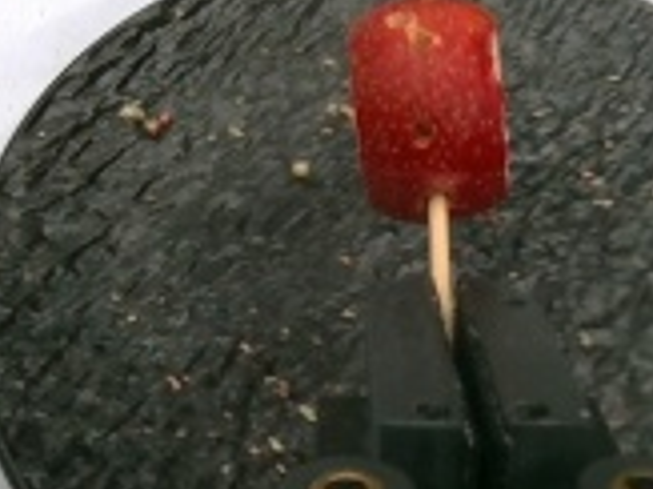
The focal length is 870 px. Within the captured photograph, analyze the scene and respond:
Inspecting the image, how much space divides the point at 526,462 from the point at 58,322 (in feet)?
0.43

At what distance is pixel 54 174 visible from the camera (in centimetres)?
20.4

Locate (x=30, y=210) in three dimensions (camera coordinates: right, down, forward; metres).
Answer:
(-0.066, -0.007, 0.197)

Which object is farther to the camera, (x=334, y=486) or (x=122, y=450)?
(x=122, y=450)

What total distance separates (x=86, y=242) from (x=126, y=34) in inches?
2.50

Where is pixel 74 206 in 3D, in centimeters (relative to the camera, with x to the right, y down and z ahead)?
(-5.8, -0.8, 20.1)

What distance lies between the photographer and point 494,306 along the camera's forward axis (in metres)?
0.10

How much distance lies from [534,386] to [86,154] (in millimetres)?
153

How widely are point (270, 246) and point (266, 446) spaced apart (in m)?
0.05

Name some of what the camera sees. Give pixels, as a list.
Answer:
- bare stick [438,250]

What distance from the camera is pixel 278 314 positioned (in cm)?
19.6

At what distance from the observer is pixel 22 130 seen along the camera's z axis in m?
0.21

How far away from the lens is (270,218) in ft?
0.70

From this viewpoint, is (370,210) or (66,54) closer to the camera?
(370,210)

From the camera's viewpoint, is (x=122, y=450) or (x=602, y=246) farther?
(x=602, y=246)

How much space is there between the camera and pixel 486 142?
0.11 meters

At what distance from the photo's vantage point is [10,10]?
0.27 m

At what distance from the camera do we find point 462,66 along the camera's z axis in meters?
0.10
